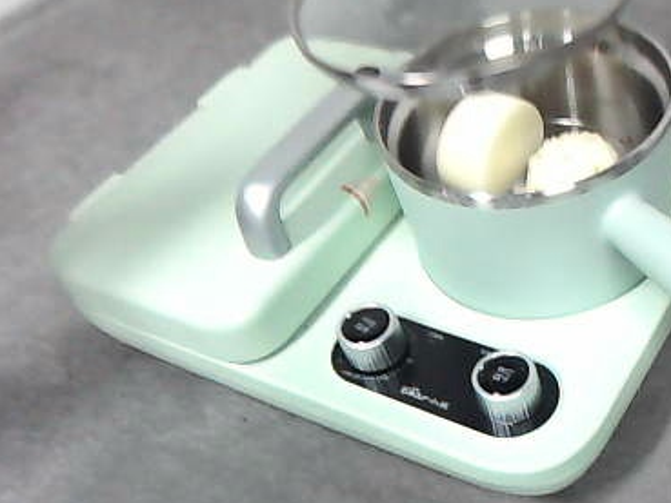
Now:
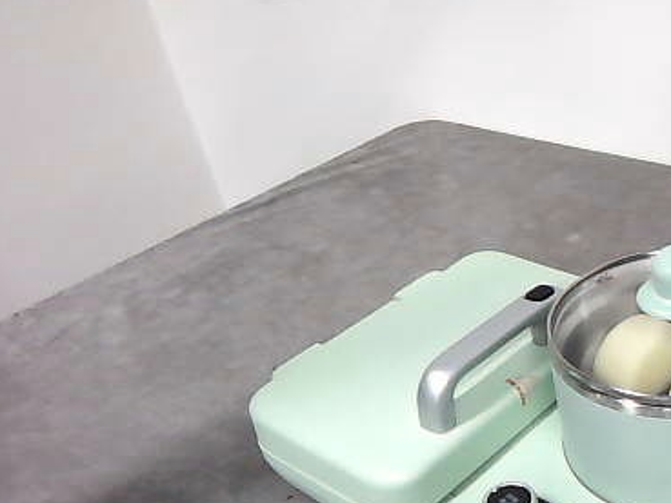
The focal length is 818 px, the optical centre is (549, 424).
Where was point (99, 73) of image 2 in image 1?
out of view
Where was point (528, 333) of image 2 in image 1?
[356, 127]
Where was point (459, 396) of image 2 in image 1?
[287, 213]
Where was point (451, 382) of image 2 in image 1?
[274, 197]
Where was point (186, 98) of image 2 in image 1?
out of view
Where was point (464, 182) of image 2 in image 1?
out of view
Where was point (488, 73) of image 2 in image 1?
out of view
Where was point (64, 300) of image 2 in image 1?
out of view
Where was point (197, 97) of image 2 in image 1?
out of view
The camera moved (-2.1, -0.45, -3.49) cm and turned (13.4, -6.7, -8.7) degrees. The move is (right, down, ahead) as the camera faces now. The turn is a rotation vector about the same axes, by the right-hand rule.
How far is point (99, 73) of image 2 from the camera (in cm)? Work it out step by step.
Same point in image 1: out of view, so can't triangulate
Depth by eye: about 143.3 cm
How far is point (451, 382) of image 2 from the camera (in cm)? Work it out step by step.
Same point in image 1: (274, 197)
Lens distortion: small
Corrected for the turn = (274, 197) rotated by (-13.4, 6.7, 8.7) degrees = (406, 368)
Shift in x = 406 - 451 = -45 px
Pixels from centre = 406 - 549 = -143 px
Depth = (focal length * move right - pixels from centre * move ahead) / shift = (818 * (-2.1) - (-143) * (-3.49)) / (-45) = (-1717.8 - 499.07) / (-45) = -2216.87 / (-45) = 49.3 cm
